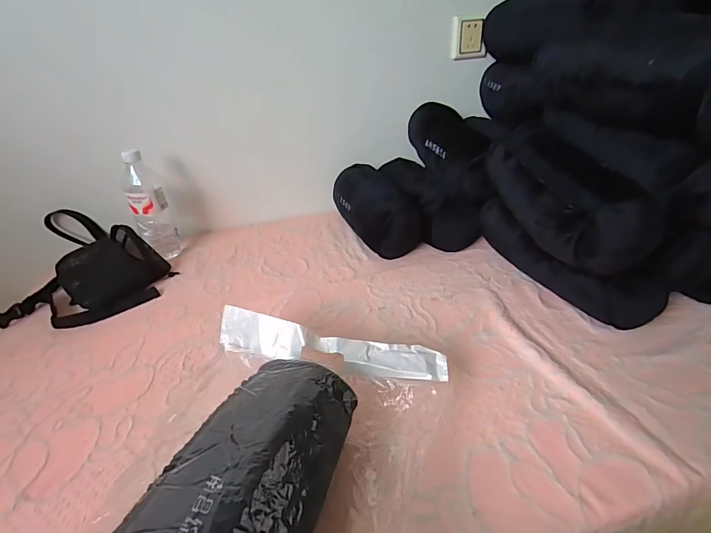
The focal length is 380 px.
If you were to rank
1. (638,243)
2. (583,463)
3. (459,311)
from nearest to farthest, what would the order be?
(583,463) < (638,243) < (459,311)

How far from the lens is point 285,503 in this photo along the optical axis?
0.957 ft

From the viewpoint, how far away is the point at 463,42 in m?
0.854

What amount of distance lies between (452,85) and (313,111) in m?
0.372

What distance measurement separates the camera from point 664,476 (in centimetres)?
37.1

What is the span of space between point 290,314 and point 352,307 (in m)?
0.103

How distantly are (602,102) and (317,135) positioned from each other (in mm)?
726

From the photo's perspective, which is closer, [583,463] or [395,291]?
[583,463]

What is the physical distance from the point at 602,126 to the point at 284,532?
625 mm

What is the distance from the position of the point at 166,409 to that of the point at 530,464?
43.1 centimetres

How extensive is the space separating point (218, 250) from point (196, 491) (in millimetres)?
606

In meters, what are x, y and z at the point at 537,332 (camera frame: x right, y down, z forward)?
(0.266, 0.096, 0.557)

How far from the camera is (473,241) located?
784 millimetres

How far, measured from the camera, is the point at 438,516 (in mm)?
359

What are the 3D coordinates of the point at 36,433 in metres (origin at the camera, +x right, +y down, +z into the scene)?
(-0.389, 0.203, 0.464)

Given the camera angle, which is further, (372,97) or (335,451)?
(372,97)

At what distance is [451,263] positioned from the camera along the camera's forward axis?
72.9 centimetres

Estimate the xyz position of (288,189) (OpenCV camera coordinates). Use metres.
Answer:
(-0.195, -0.223, 1.107)

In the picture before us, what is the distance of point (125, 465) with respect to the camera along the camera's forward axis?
423 millimetres

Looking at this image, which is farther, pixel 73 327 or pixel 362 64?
pixel 362 64

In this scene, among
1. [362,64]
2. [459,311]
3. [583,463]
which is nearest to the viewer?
[583,463]

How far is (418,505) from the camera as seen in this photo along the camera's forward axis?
14.29 inches

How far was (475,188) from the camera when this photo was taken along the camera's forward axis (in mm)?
706
